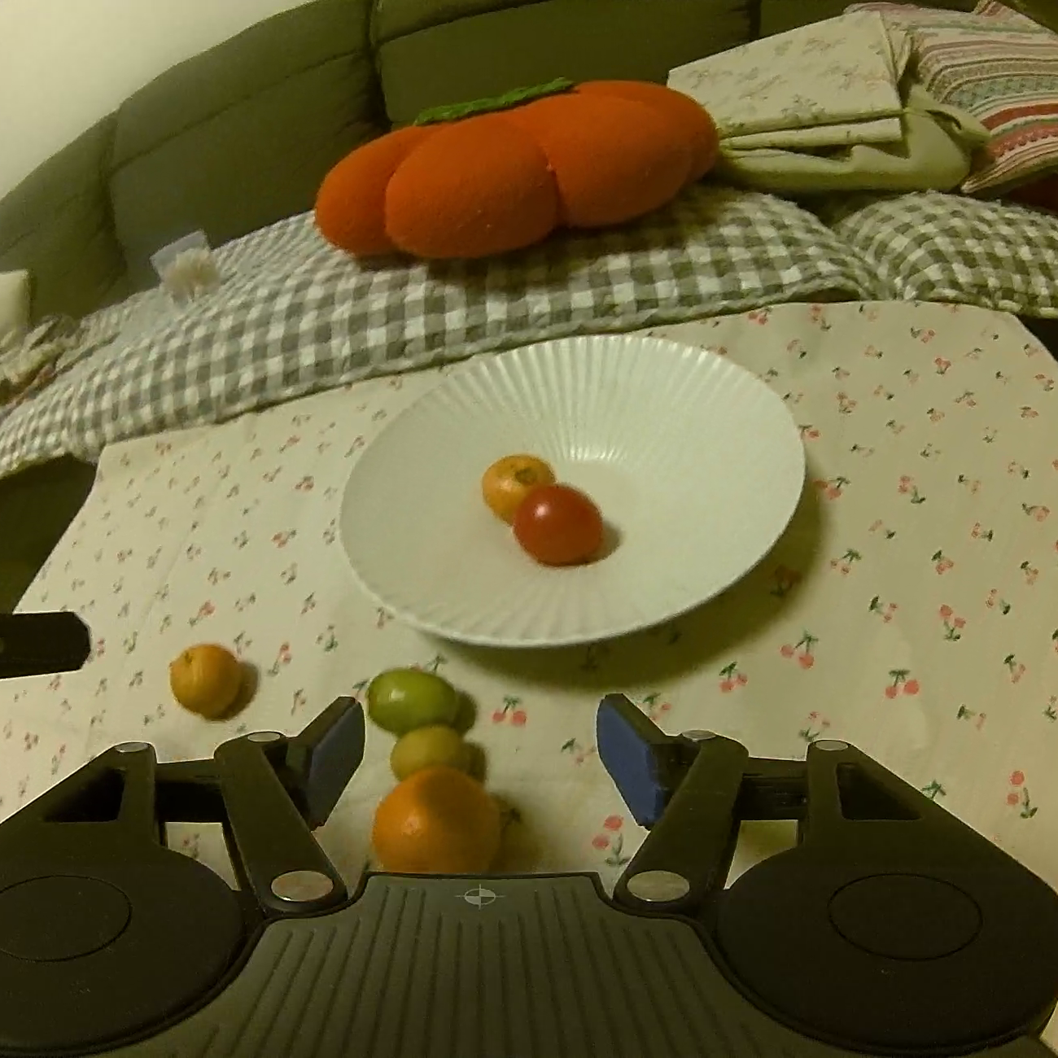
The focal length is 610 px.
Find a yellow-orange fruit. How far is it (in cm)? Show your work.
Location: (517, 483)
Endpoints: (488, 506), (539, 457)
Span in the image = sqrt((539 - 488)**2 + (506 - 457)**2) = 71 px
Real span ~ 3.4 cm
Distance = focal length * real span / span in the image = 610 * 3.4 / 71 = 29.2 cm
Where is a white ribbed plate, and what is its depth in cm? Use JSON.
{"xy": [724, 408], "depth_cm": 27.3}
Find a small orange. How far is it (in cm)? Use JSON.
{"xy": [205, 680], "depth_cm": 25.9}
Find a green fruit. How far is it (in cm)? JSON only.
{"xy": [415, 701], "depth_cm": 22.2}
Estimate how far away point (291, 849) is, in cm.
6.4
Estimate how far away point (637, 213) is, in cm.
38.5
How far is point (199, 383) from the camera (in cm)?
47.7
